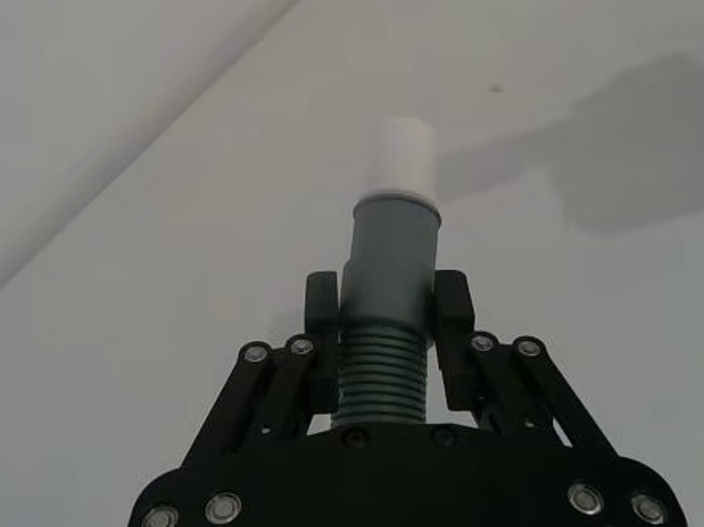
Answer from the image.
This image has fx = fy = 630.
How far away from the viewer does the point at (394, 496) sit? 9.9 cm
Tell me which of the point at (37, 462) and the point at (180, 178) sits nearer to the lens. the point at (37, 462)
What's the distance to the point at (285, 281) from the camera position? 31.6 cm
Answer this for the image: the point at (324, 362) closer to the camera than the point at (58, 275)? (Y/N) Y
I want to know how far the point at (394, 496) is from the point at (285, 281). 22.3 cm
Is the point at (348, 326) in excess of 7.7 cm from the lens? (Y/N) Y
